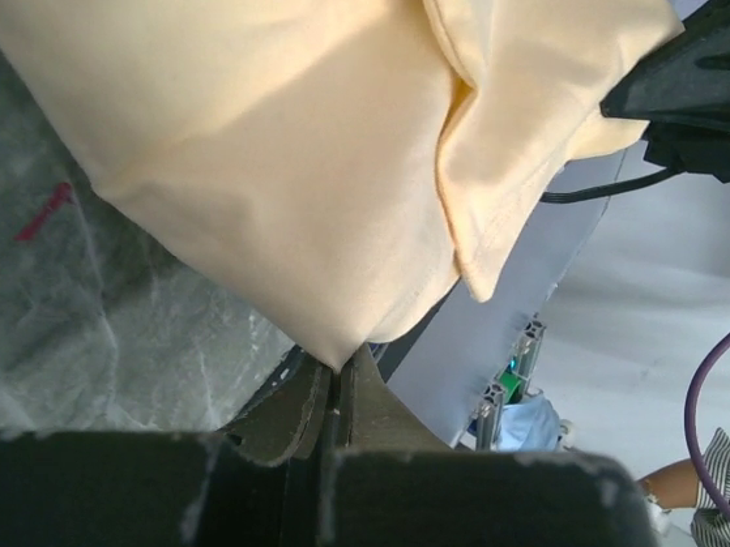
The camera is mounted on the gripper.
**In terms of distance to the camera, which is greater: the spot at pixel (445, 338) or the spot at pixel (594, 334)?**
spot at pixel (594, 334)

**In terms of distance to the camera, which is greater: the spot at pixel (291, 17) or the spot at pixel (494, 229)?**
spot at pixel (494, 229)

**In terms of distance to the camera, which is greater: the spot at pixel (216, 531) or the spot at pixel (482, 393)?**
spot at pixel (482, 393)

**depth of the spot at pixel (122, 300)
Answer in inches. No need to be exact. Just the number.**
6

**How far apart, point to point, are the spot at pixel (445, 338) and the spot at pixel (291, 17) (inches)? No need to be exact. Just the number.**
13

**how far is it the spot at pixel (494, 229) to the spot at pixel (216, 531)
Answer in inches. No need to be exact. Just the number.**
6

